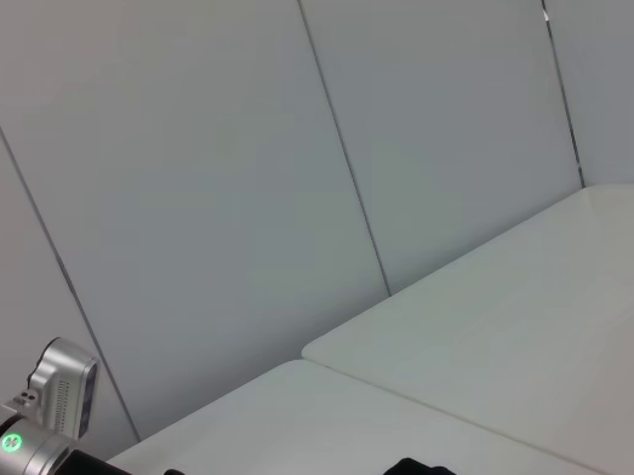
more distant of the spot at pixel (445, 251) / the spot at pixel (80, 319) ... the spot at pixel (445, 251)
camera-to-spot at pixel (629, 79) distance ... 105.0 cm
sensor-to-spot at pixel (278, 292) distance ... 96.7 cm
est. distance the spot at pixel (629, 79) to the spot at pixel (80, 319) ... 80.3 cm
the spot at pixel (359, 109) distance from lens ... 99.0 cm
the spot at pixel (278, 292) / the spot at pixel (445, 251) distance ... 27.3 cm
